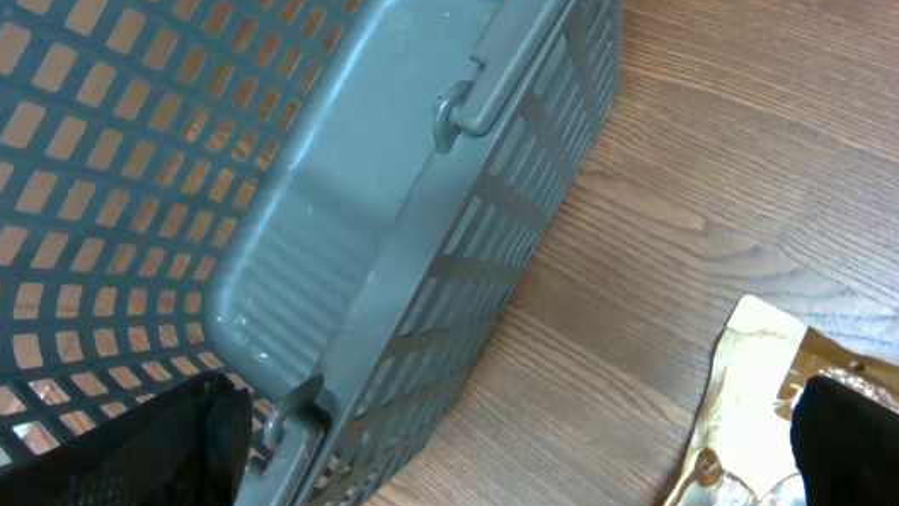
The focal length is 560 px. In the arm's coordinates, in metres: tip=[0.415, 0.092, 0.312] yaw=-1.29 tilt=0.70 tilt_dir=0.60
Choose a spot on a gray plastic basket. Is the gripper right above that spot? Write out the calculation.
Gray plastic basket: at (286, 92)
Where the gripper would land: (619, 344)
Offset right in the image ≈ -0.248 m
Offset up in the image ≈ 0.192 m
Image right, in the arm's axes = (cos(yaw), sin(yaw)) = (cos(-1.29), sin(-1.29)) = (0.277, -0.961)
Image up, in the arm's axes = (-sin(yaw), cos(yaw)) = (0.961, 0.277)
Move = offset right × image right + offset up × image up = -0.248 × (0.277, -0.961) + 0.192 × (0.961, 0.277) = (0.116, 0.292) m
Goal = tip + move = (0.415, 0.092) + (0.116, 0.292) = (0.531, 0.384) m
Length of the move = √(0.116² + 0.292²) = 0.314 m
Lined up (within 0.02 m)? 0.314 ≥ 0.02, so no
